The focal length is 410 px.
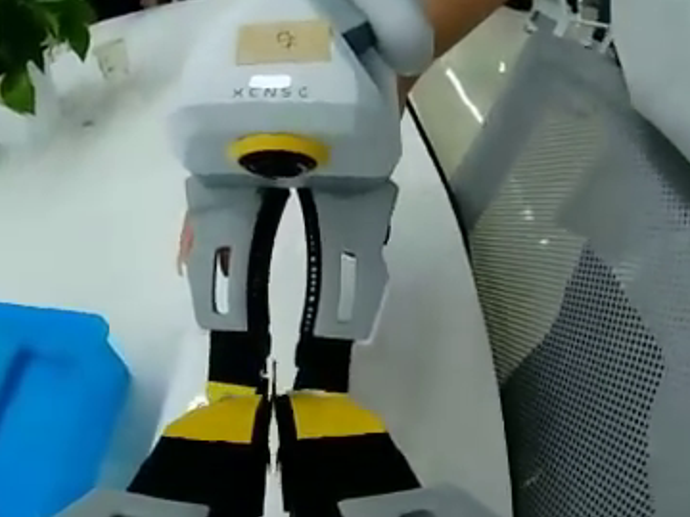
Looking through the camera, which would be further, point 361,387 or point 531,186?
point 531,186

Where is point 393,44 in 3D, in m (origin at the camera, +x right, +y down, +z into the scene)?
(0.016, -0.060, 0.103)

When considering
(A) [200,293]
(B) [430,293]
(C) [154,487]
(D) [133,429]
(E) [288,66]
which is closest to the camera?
(C) [154,487]

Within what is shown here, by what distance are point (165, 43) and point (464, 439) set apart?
1.014 m

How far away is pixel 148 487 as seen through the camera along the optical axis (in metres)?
0.060

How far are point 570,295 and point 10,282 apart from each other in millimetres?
471

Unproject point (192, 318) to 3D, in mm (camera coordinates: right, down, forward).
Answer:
(-104, 43, 264)

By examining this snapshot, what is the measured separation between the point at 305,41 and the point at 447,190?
28.8 centimetres

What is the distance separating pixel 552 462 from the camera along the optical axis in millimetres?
210

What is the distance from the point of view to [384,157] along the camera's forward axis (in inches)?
4.77

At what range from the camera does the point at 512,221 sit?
0.318m

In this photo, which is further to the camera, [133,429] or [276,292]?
[276,292]

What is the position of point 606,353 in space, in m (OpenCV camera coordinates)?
(0.166, 0.062, 0.210)

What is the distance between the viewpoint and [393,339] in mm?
253

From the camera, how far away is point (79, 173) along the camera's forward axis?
406 mm

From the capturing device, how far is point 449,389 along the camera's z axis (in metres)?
0.227

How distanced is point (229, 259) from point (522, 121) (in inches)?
10.10

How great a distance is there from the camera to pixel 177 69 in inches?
25.32

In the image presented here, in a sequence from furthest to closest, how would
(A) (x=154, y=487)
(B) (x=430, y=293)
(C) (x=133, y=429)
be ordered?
(B) (x=430, y=293) → (C) (x=133, y=429) → (A) (x=154, y=487)

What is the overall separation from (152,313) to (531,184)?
0.307 m

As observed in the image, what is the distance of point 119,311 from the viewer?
0.874ft

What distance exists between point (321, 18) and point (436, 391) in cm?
20.3

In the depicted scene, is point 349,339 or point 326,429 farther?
point 349,339
